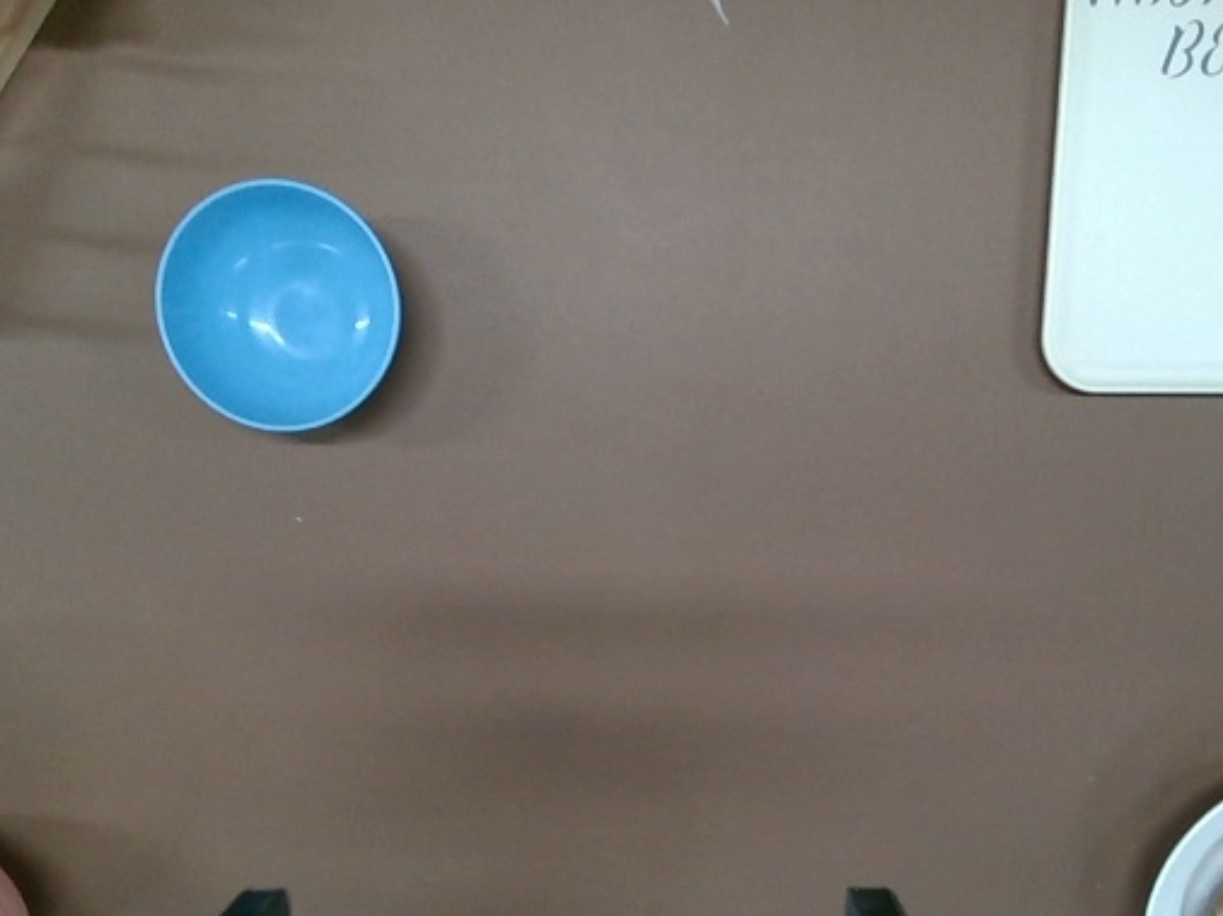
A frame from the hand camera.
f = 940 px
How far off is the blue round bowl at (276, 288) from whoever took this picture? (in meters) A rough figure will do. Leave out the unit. 0.55
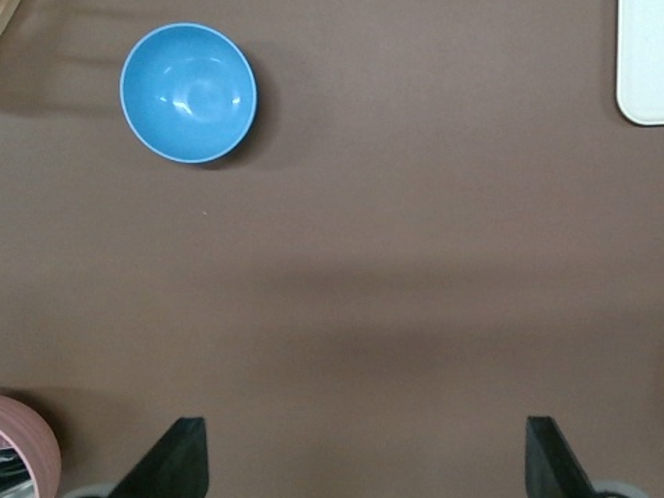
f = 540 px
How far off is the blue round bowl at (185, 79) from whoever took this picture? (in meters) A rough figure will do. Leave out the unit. 0.56
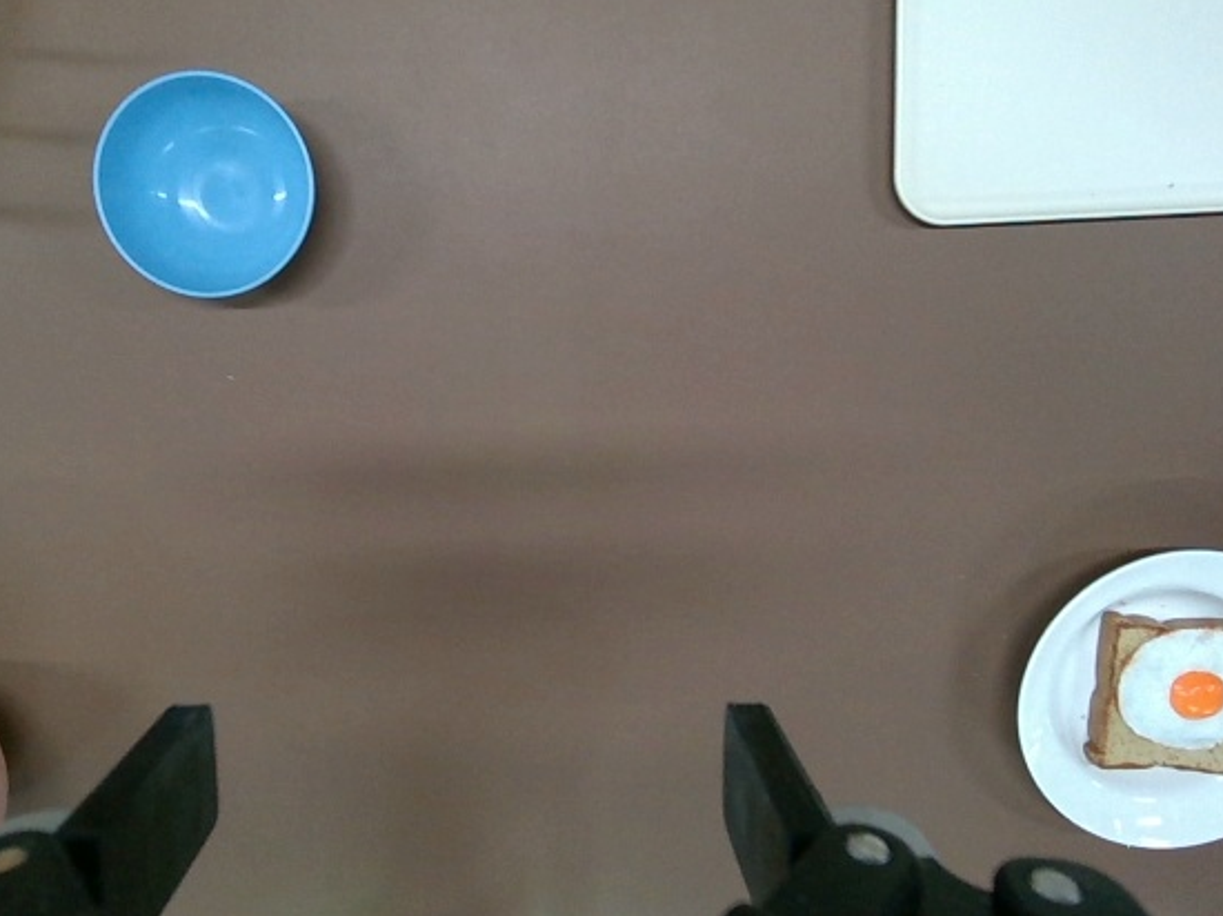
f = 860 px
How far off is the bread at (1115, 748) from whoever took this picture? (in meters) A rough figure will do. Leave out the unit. 0.59
